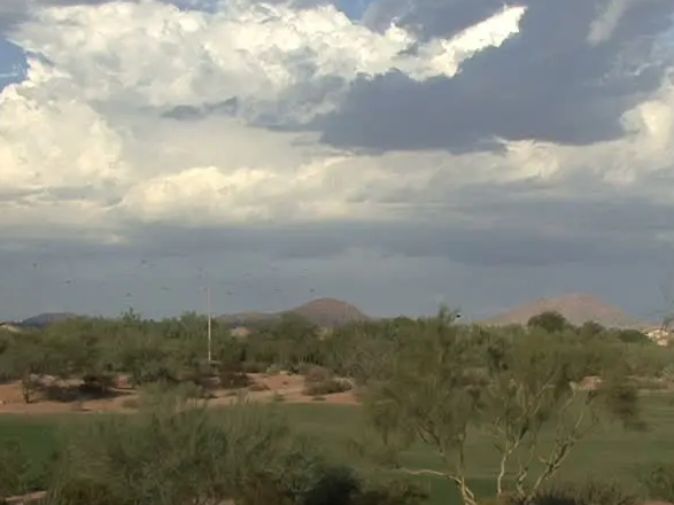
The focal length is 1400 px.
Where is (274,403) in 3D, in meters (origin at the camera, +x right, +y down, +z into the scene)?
(-1.71, 4.21, 39.38)

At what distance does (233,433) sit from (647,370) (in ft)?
33.9

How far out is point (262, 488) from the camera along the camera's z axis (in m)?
30.7

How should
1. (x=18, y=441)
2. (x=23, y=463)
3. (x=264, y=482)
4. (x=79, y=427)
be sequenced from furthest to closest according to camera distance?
(x=18, y=441) > (x=23, y=463) > (x=79, y=427) > (x=264, y=482)

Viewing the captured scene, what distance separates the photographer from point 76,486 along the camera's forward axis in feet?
114

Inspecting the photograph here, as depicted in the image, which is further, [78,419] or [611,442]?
[611,442]

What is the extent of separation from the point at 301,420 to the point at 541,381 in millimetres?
34798

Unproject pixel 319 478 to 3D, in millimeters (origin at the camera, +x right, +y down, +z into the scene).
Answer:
(-400, 5386, 33615)

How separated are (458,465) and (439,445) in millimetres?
686

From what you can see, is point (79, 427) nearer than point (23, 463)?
Yes

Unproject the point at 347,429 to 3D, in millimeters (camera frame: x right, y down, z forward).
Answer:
(415, 6866, 54409)

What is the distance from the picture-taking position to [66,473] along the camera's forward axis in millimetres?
36059

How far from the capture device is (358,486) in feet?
111

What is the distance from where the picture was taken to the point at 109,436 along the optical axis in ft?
116

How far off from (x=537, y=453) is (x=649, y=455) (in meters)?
16.7

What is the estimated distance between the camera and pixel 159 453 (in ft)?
113

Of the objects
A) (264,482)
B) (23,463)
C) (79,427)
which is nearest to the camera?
(264,482)

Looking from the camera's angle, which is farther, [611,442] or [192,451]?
[611,442]

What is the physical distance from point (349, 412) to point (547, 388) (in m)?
40.5

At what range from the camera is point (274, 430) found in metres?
35.4

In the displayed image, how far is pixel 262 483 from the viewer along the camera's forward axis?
31.3 meters

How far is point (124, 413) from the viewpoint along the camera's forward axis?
130ft

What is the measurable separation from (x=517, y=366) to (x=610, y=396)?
242 centimetres
